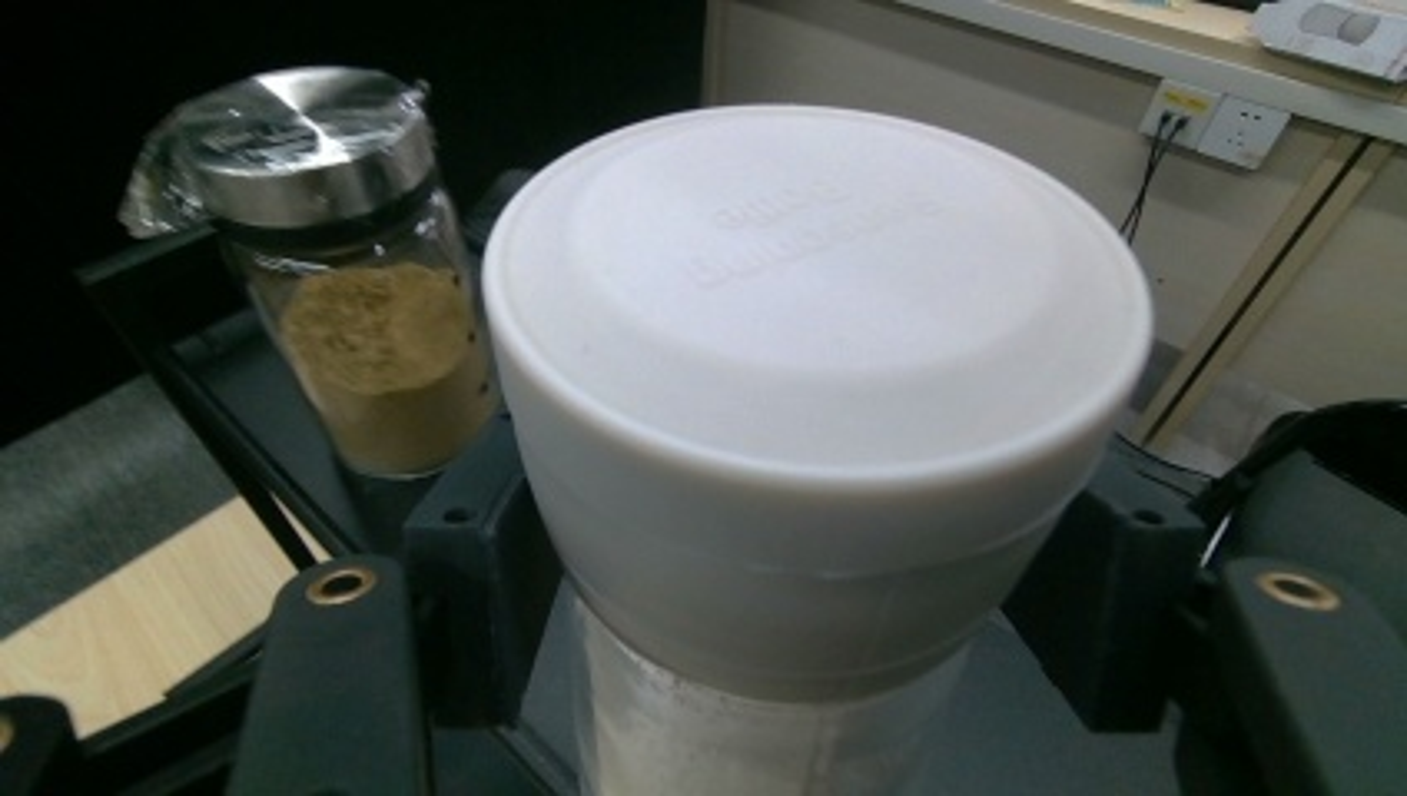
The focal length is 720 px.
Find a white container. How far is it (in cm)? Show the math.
Pixel: (824, 316)
Edge pixels: (488, 250), (1058, 513)
Apparent size = √((1058 − 488)² + (513 − 250)²) = 628 px
True size ≈ 5.4 cm
Distance from the camera = focal length × true size ÷ apparent size = 720 × 5.4 ÷ 628 = 6.2 cm
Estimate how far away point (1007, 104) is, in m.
1.631
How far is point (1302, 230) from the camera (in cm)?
143.2
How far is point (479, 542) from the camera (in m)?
0.072
